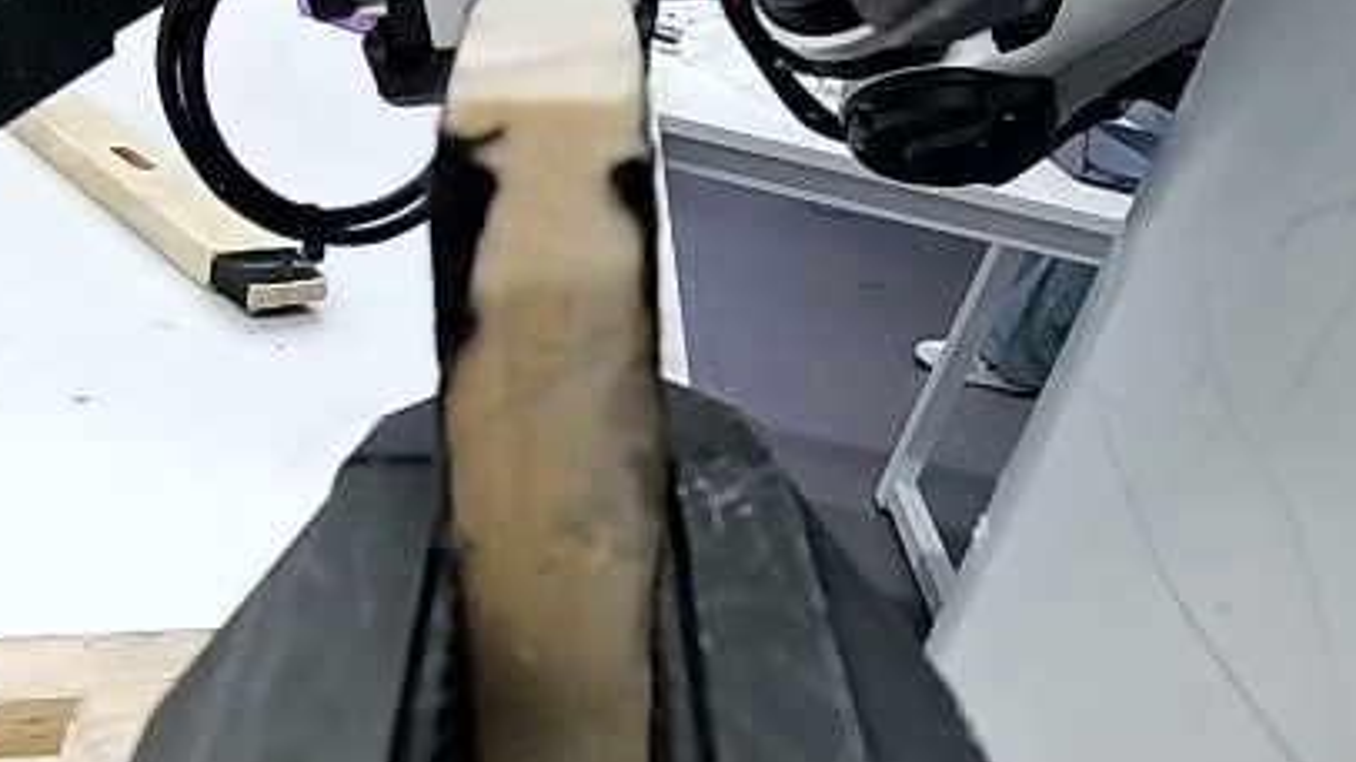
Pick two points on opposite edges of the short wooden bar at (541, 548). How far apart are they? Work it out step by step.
Actual size ≈ 1.4 cm
Endpoints: (450, 551), (664, 544)
Size in the image = √((664 - 450)² + (551 - 544)²) = 214 px
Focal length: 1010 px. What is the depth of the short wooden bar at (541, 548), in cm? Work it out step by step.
Distance from the camera = focal length × actual size / size in the image = 1010 × 1.4 / 214 = 6.6 cm
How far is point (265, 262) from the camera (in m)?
0.404
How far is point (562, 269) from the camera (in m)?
0.068
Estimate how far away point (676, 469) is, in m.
0.073
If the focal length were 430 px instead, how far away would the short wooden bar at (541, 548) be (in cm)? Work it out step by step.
Distance from the camera = focal length × actual size / size in the image = 430 × 1.4 / 214 = 2.8 cm
